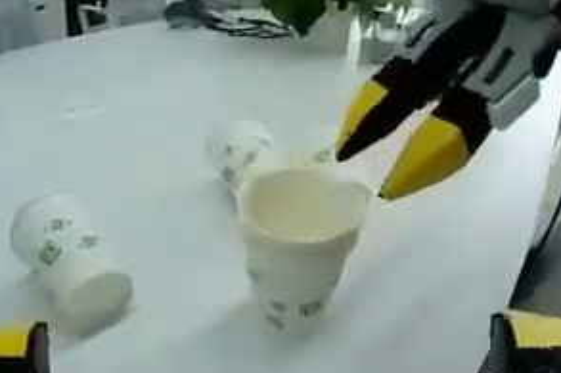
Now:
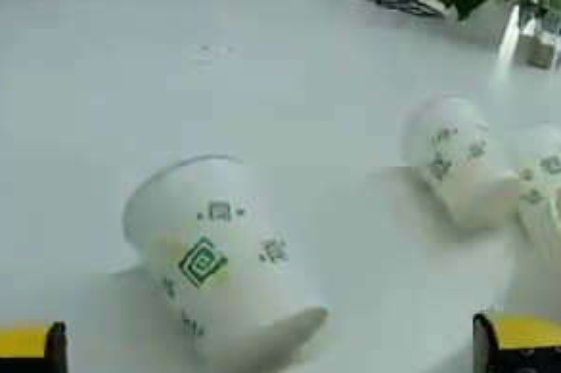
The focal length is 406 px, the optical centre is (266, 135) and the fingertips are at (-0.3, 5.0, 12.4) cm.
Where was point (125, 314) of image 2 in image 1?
[22, 303]
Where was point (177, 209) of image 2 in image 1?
[35, 228]
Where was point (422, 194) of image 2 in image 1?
[227, 196]
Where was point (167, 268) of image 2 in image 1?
[34, 262]
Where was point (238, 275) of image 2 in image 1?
[67, 258]
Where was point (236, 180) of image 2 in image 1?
[67, 204]
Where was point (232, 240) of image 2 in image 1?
[64, 239]
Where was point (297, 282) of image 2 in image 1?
[106, 258]
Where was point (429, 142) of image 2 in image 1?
[220, 157]
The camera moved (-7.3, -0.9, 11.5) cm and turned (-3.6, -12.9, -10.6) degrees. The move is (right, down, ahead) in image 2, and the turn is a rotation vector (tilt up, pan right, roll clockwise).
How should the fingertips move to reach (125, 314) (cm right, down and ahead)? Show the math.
Same point in image 1: (22, 303)
Lens distortion: too large to triangulate
Estimated depth ≈ 17.8 cm
Right of the camera ≈ -7.0 cm
Down from the camera ≈ 8.9 cm
Offset = (right, down, depth) − fingertips = (-7.0, 8.9, 17.8) − (-0.3, 5.0, 12.4) = (-6.7, 3.9, 5.4) cm
Is that point where the fingertips would close? no
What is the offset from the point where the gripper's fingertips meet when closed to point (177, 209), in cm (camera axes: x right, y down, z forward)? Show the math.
Same point in image 1: (35, 228)
Lens distortion: too large to triangulate
Estimated depth ≈ 16.4 cm
Right of the camera ≈ -3.7 cm
Down from the camera ≈ 3.1 cm
Offset = (right, down, depth) − fingertips = (-3.7, 3.1, 16.4) − (-0.3, 5.0, 12.4) = (-3.4, -1.9, 4.0) cm
Is that point where the fingertips would close? no
